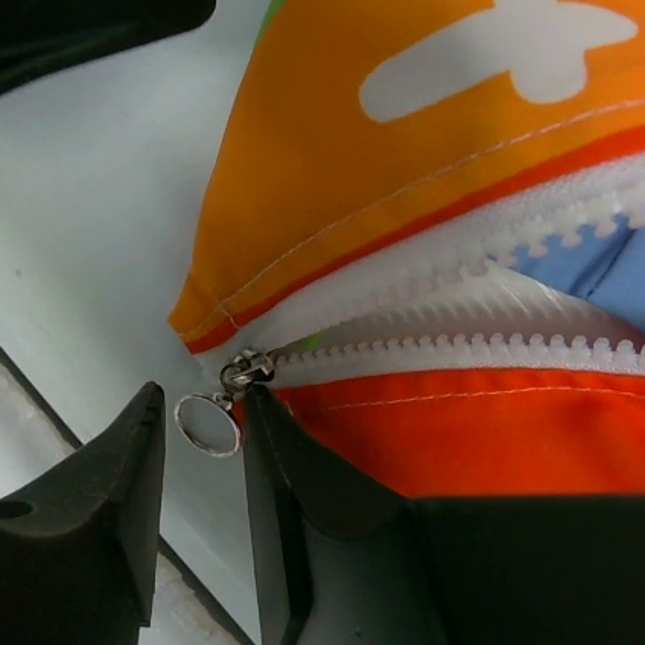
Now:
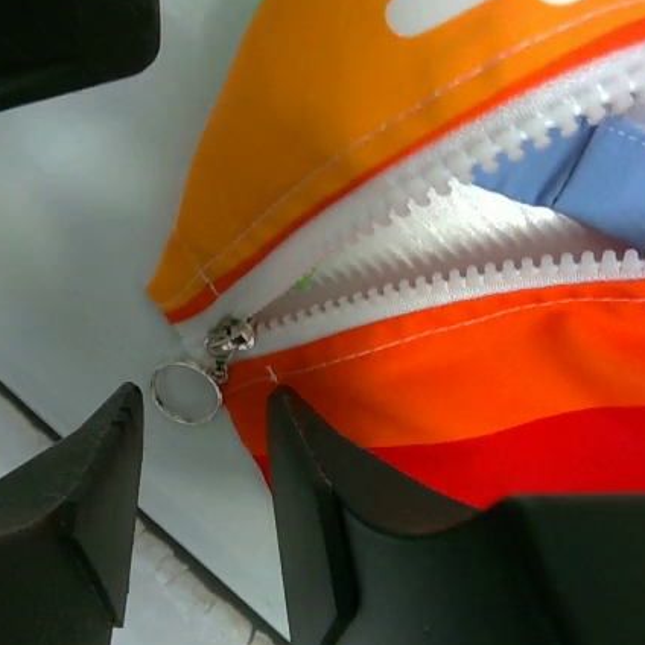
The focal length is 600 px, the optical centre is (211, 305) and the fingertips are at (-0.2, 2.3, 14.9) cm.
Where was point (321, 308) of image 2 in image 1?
[341, 350]
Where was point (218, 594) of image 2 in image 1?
[218, 620]
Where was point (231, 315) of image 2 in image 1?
[250, 348]
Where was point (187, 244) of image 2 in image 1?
[206, 278]
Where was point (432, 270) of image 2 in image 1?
[456, 331]
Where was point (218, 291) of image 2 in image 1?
[238, 325]
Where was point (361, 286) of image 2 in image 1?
[384, 338]
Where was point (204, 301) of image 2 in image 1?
[224, 334]
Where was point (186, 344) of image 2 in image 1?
[205, 374]
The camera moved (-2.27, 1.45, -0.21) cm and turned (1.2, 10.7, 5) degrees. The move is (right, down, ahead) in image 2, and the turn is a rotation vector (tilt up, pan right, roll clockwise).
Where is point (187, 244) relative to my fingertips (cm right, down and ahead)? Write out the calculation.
In image 1: (206, 278)
Lens distortion: small
Corrected for the turn = (206, 278) rotated by (-1.2, -10.7, -5) degrees = (91, 296)
Disparity in x = 91 - 187 = -96 px
Pixels from centre = 91 - 211 = -120 px
Depth = (focal length * move right - pixels from centre * move ahead) / disparity = (600 * (-2.27) - (-120) * (-0.21)) / (-96) = (-1362 - 25.2) / (-96) = -1387.2 / (-96) = 14.5 cm
Right of the camera = (x - centre x) * depth / focal length = (187 - 211) * 14.5 / 600 = -0.6 cm
Down from the camera = (y - centre y) * depth / focal length = (244 - 305) * 14.5 / 600 = -1.5 cm
From the fingertips = (right, down, depth) - fingertips = (-0.6, -1.5, 14.5) - (-0.2, 2.3, 14.9) = (-0.4, -3.8, -0.4) cm
Between the fingers? no
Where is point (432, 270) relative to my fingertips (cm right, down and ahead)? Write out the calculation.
In image 1: (456, 331)
Lens distortion: small
Corrected for the turn = (456, 331) rotated by (-1.2, -10.7, -5) degrees = (335, 326)
Disparity in x = 335 - 432 = -97 px
Pixels from centre = 335 - 211 = 124 px
Depth = (focal length * move right - pixels from centre * move ahead) / disparity = (600 * (-2.27) - 124 * (-0.21)) / (-97) = (-1362 - (-26.04)) / (-97) = -1335.96 / (-97) = 13.8 cm
Right of the camera = (x - centre x) * depth / focal length = (432 - 211) * 13.8 / 600 = 5.1 cm
Down from the camera = (y - centre y) * depth / focal length = (270 - 305) * 13.8 / 600 = -0.8 cm
From the fingertips = (right, down, depth) - fingertips = (5.1, -0.8, 13.8) - (-0.2, 2.3, 14.9) = (5.3, -3.1, -1.1) cm
Between the fingers? no
